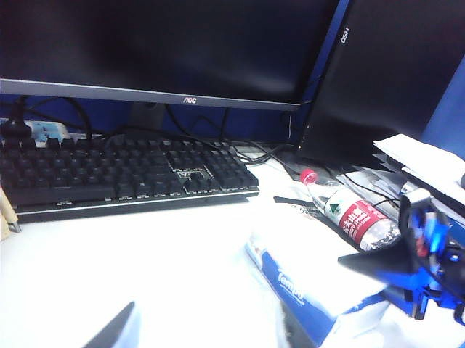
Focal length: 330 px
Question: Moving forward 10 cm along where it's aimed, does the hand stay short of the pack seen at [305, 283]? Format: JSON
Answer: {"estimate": true}

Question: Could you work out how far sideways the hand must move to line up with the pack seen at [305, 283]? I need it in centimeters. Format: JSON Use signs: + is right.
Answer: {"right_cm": 7.7}

